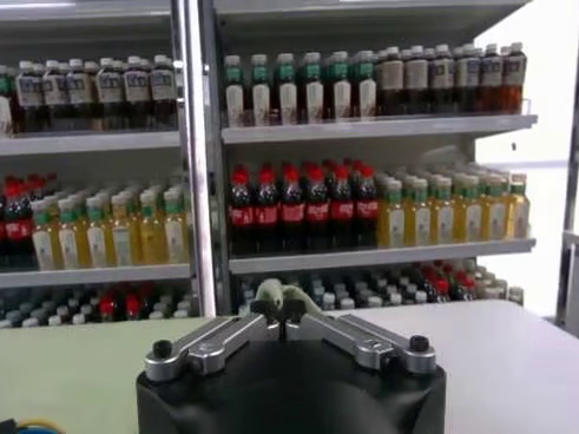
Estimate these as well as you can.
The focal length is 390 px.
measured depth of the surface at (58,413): 35 cm
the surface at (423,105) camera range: 113 cm
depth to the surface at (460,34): 138 cm
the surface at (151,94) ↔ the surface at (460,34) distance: 107 cm
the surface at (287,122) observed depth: 108 cm
